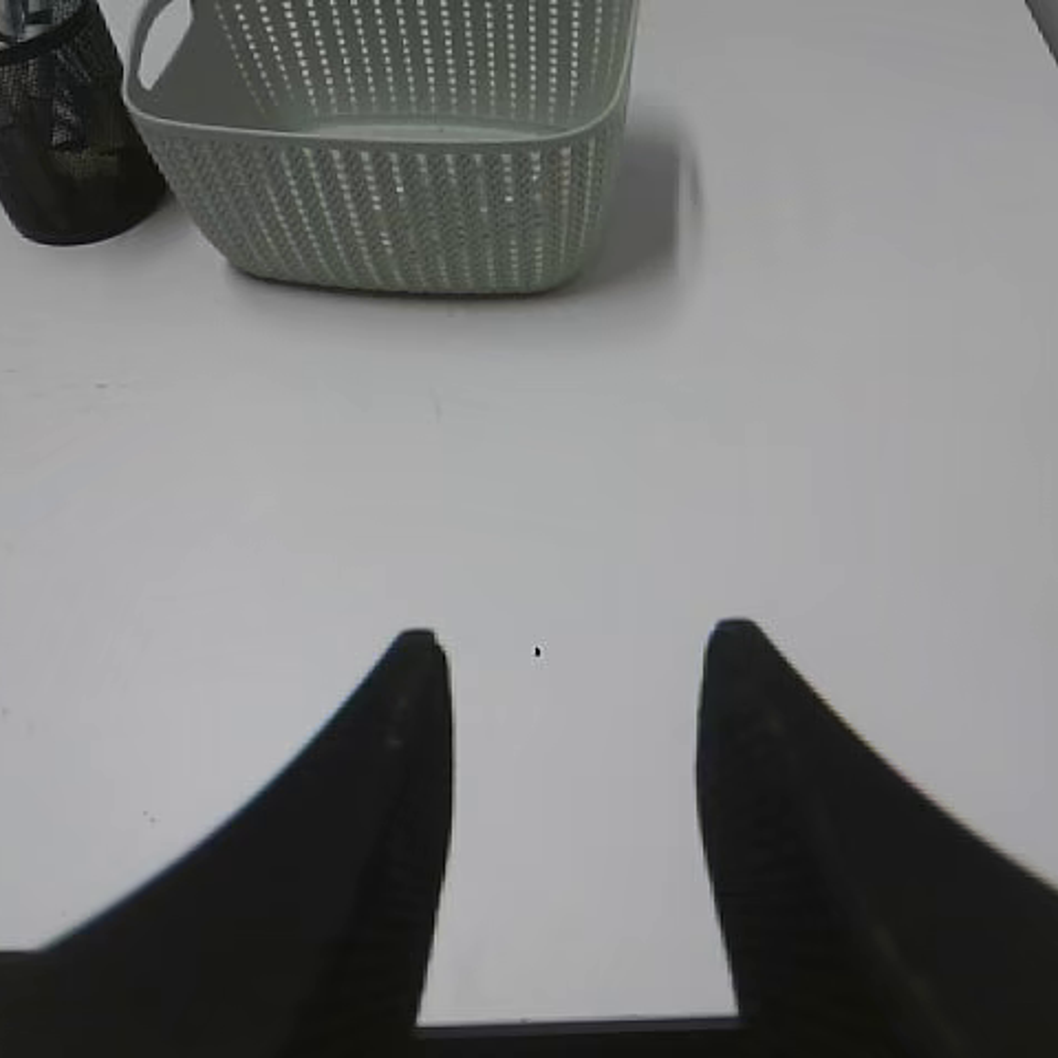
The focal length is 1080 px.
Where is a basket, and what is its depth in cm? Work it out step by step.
Location: (397, 155)
Endpoints: (150, 148), (620, 148)
Size in the image = 620 - 150 = 470 px
Real size ≈ 18.2 cm
Depth = focal length * real size / size in the image = 1080 * 18.2 / 470 = 41.8 cm
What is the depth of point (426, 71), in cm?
52.6
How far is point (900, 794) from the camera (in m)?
0.085
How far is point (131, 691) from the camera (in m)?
0.366
